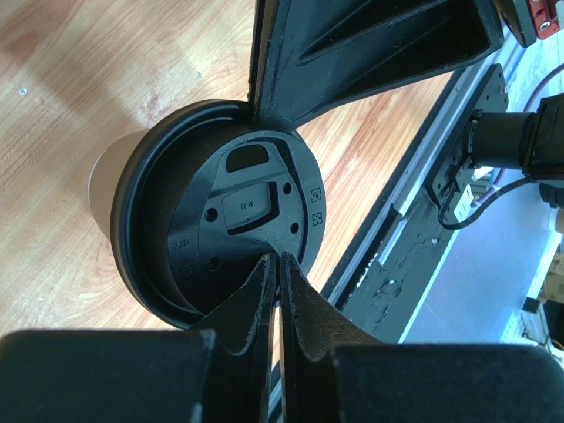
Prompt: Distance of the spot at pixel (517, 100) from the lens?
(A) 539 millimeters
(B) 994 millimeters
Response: (A) 539 millimeters

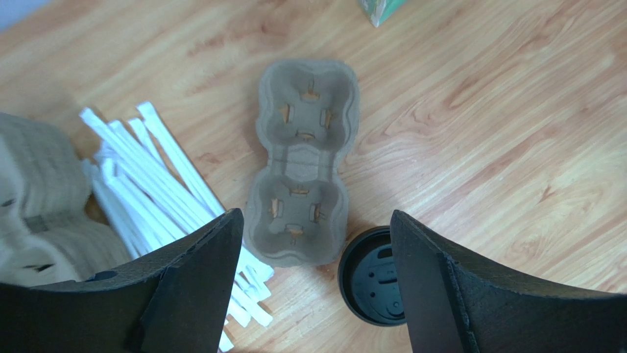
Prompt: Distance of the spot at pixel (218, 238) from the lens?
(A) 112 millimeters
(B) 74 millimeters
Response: (A) 112 millimeters

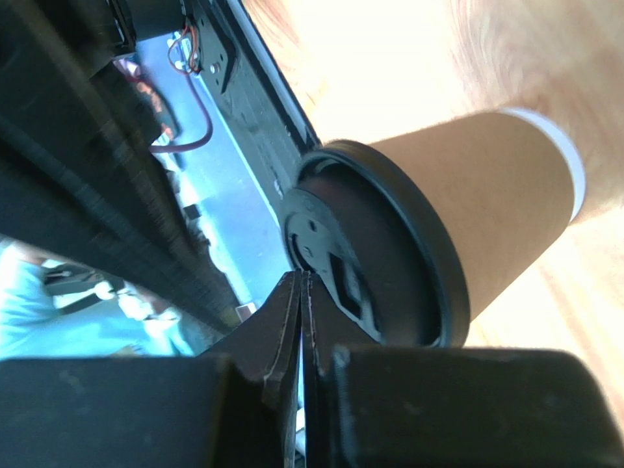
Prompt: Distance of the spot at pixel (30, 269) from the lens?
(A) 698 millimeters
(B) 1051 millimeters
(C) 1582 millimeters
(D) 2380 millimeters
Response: (B) 1051 millimeters

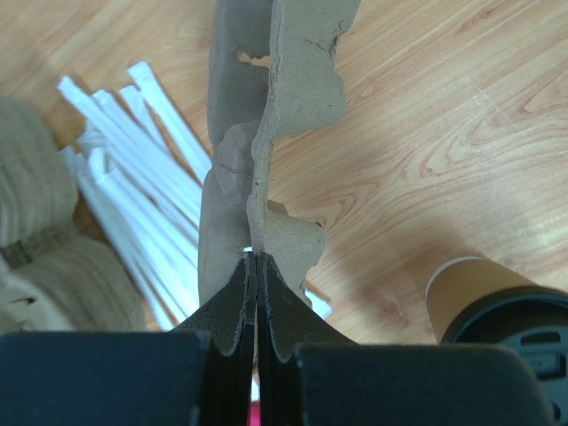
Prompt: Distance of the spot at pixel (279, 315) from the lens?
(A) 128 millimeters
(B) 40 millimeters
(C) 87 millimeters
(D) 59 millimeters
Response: (C) 87 millimeters

